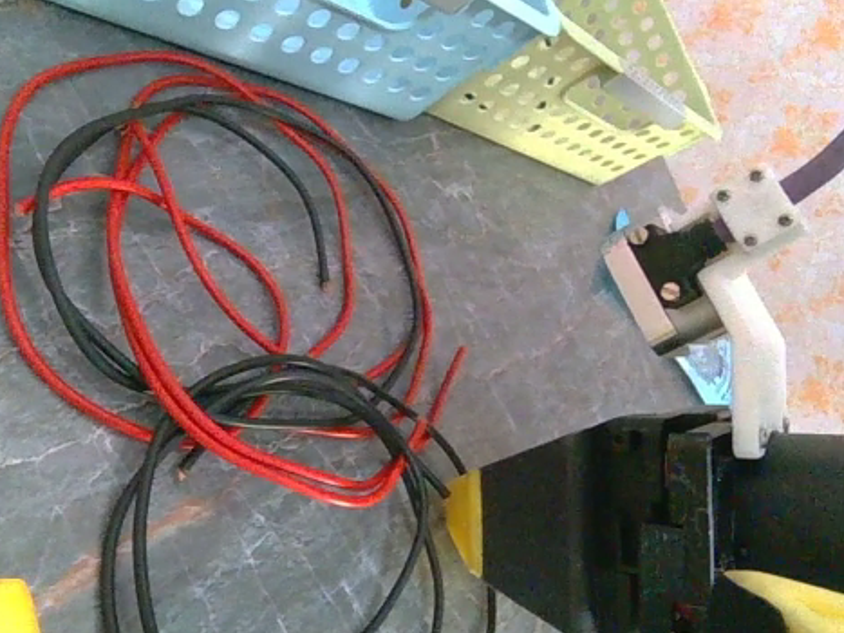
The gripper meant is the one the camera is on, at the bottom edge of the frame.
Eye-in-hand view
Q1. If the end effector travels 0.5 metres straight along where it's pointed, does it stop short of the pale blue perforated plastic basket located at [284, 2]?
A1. No.

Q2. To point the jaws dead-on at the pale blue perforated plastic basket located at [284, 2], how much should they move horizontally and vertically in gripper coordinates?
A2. Go 0.029 metres to the left and 0.073 metres up.

